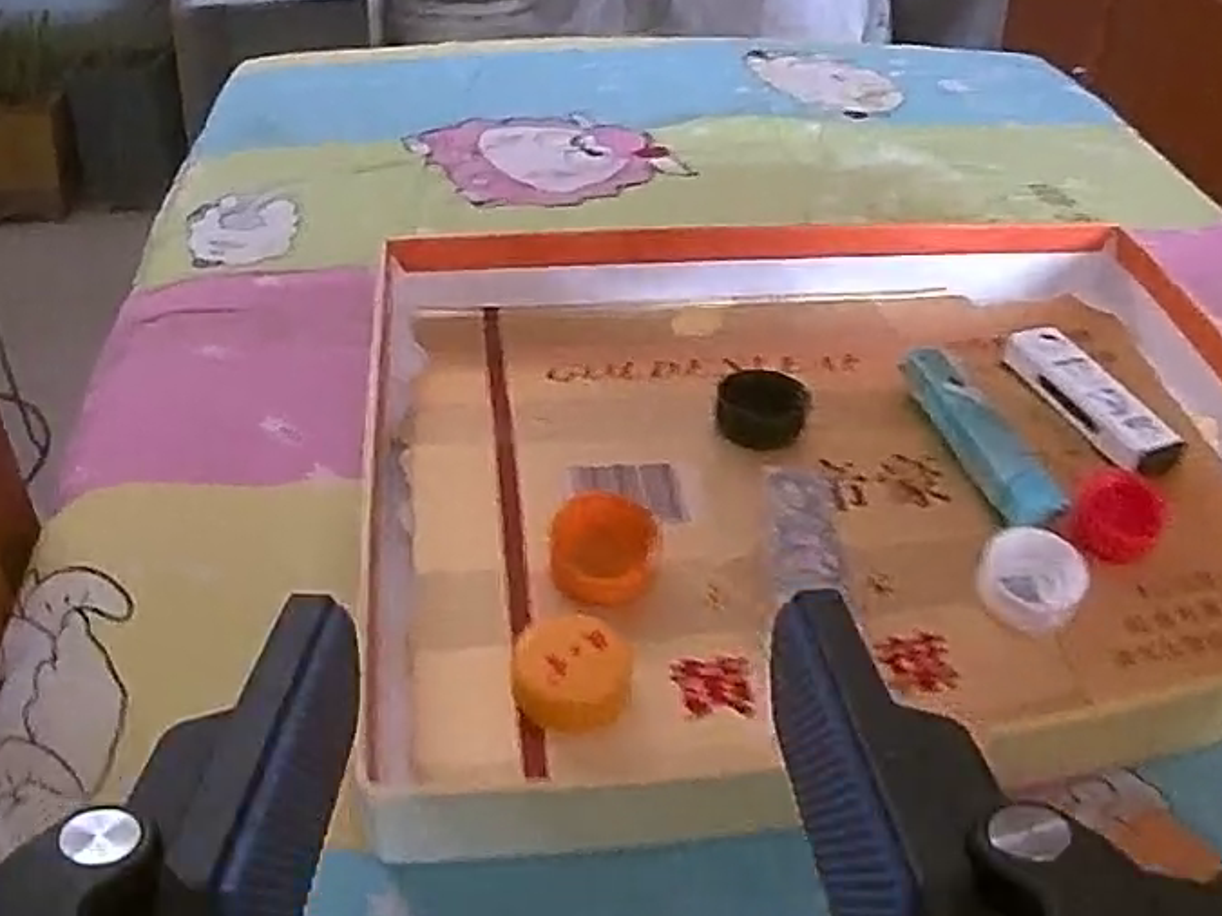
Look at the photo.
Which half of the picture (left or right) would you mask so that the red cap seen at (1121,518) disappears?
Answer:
right
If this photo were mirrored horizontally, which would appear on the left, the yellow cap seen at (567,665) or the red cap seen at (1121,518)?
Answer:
the red cap
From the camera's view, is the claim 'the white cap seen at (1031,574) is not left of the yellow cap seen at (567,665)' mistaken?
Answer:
no
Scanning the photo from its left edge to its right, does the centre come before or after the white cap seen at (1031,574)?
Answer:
before
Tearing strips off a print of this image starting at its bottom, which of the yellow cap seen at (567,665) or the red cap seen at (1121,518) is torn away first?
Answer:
the yellow cap
